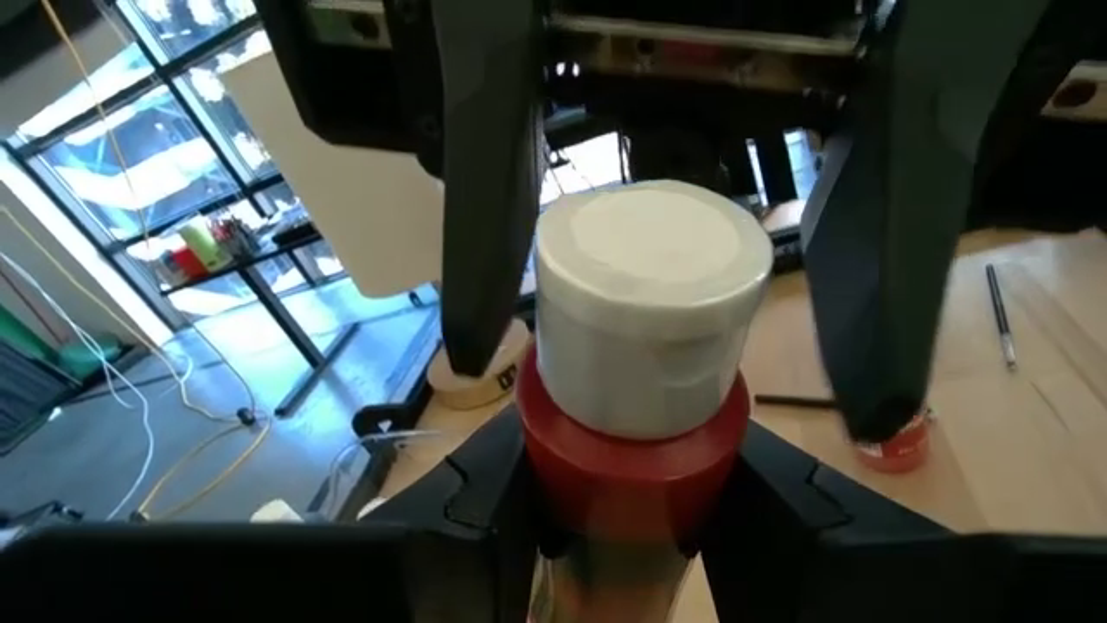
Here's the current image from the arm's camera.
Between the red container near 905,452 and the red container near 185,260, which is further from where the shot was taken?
red container near 185,260
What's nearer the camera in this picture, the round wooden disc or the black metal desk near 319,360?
round wooden disc
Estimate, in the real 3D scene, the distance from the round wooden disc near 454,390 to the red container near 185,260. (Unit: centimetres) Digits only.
226.5
